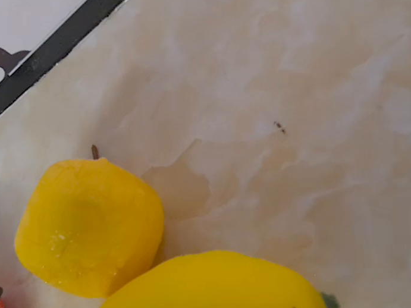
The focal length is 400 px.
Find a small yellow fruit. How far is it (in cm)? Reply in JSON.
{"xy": [87, 228], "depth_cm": 13.8}
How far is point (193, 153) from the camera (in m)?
0.172
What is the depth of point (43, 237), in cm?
14.2
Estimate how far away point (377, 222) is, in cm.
13.0
